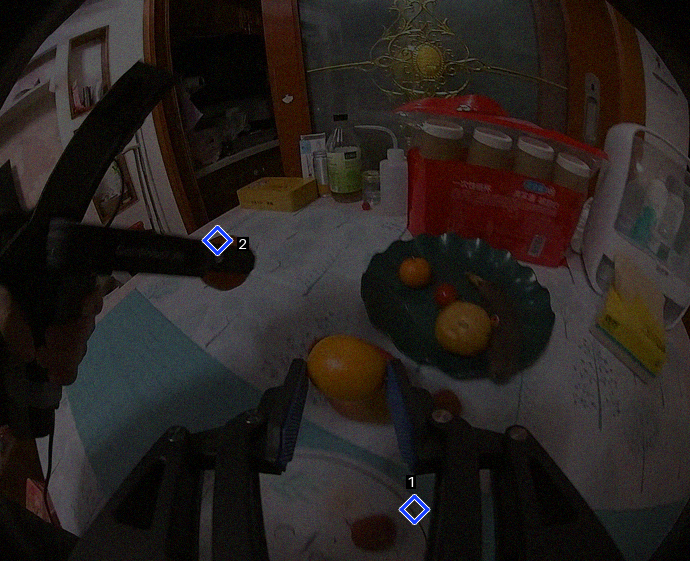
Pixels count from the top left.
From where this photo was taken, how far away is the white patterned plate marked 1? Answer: ~15cm
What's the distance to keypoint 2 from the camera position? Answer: ~19cm
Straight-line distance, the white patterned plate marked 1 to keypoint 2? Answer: ~26cm
